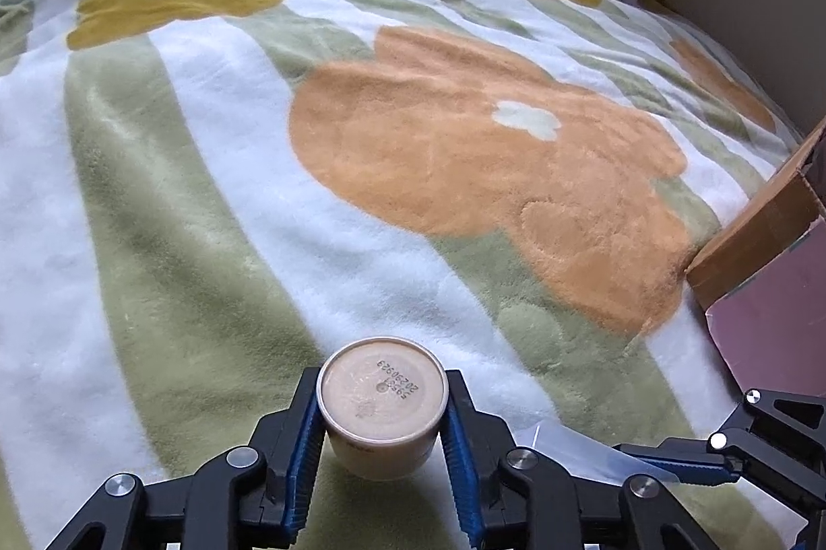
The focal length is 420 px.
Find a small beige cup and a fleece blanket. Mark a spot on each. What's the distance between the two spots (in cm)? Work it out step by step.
Small beige cup: at (380, 414), depth ~ 10.2 cm
Fleece blanket: at (126, 188), depth ~ 16.7 cm
Difference in the image plane ~ 14.3 cm
Depth difference = 16.7 - 10.2 = 6.5 cm
Straight-line distance = sqrt(difference in the image plane**2 + depth difference**2) = sqrt(14.3**2 + 6.5**2) = 15.7 cm
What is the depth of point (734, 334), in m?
0.164
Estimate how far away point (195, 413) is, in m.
0.126
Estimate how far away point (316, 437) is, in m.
0.099
